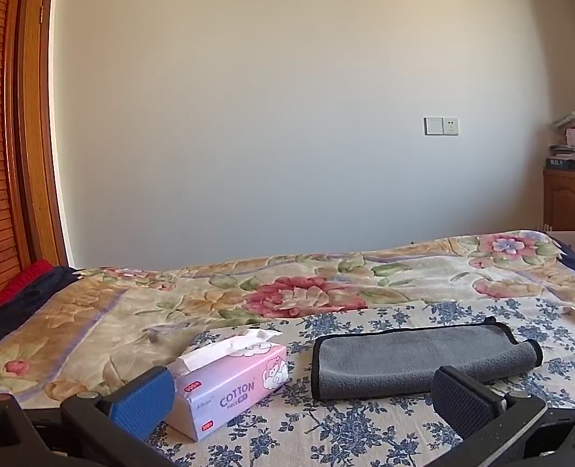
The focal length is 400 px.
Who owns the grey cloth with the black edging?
I can't tell from the photo who owns it.

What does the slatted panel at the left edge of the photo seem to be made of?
Brown wood

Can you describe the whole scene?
A gripper with two blue-padded fingers faces a surface covered in floral fabric, where a pink and purple tissue box and a grey cloth with dark edging are lying. Behind it is a plain pale wall with a switch and a socket. Brown wooden furniture or trim is visible at the left and right sides.

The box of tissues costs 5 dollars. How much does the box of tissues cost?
The box of tissues costs 5 dollars.

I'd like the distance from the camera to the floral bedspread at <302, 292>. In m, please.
About 0.93 m

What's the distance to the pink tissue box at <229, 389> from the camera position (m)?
About 0.41 m

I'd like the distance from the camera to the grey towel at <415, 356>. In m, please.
About 0.51 m

